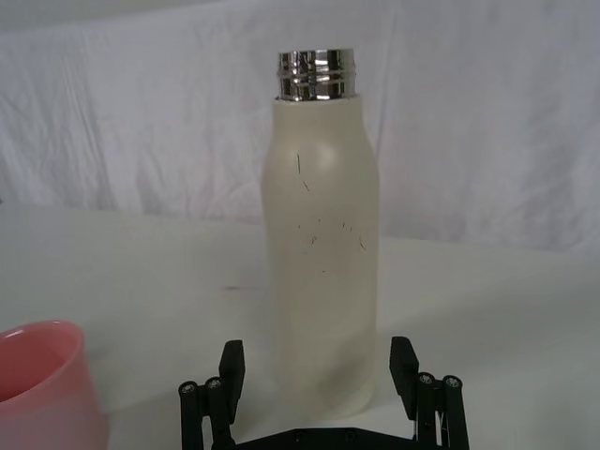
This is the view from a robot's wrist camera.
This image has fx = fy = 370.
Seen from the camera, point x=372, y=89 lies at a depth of 18.9 inches.
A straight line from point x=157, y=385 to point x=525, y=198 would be 18.8 inches long.
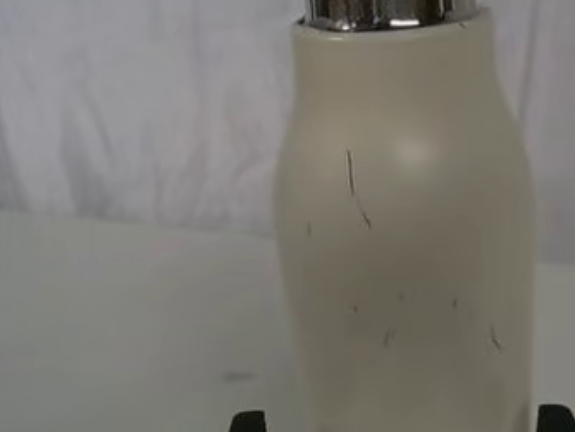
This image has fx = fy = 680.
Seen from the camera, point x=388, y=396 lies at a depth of 6.4 inches.
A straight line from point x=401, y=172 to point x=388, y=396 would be 2.2 inches long.
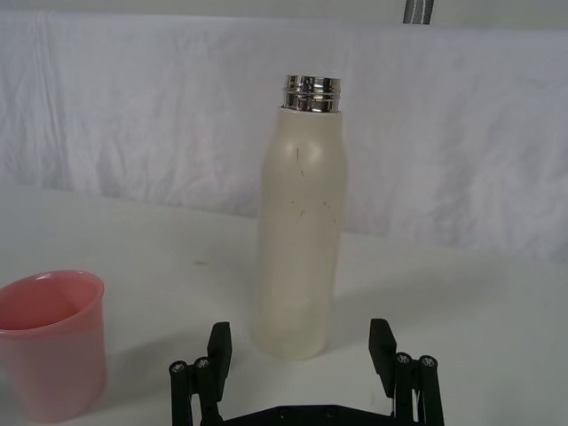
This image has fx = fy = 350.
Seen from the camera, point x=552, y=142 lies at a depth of 20.0 inches.
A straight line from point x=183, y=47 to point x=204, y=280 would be 15.3 inches long.
